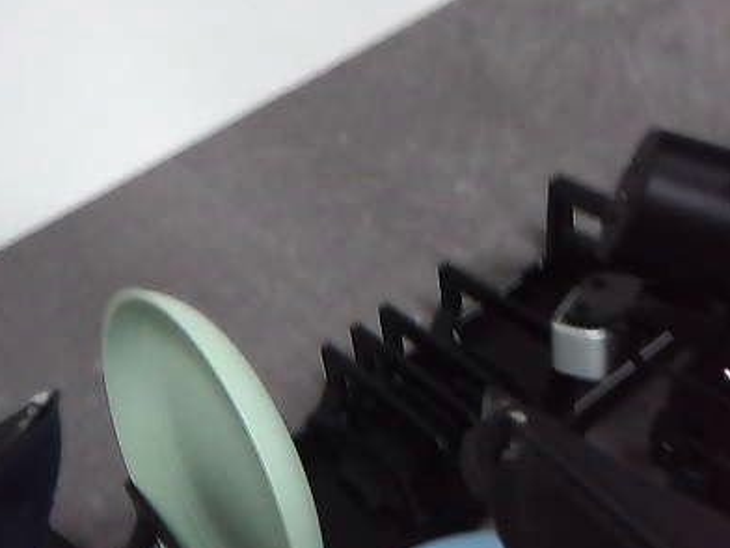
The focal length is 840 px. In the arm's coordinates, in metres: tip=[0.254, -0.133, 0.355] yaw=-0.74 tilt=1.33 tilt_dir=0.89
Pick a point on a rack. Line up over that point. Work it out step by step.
Rack: pixel (405, 381)
Where the gripper would land: below the image
Offset right in the image ≈ 0.014 m
Offset up in the image ≈ 0.272 m
Image right, in the arm's axes = (cos(yaw), sin(yaw)) = (cos(-0.74), sin(-0.74)) = (0.738, -0.674)
Image up, in the arm's axes = (-sin(yaw), cos(yaw)) = (0.674, 0.738)
Move = offset right × image right + offset up × image up = 0.014 × (0.738, -0.674) + 0.272 × (0.674, 0.738) = (0.194, 0.191) m
Goal = tip + move = (0.254, -0.133) + (0.194, 0.191) = (0.448, 0.058) m
Length of the move = √(0.194² + 0.191²) = 0.272 m
Already lined up (within 0.02 m)? 0.272 ≥ 0.02, so no
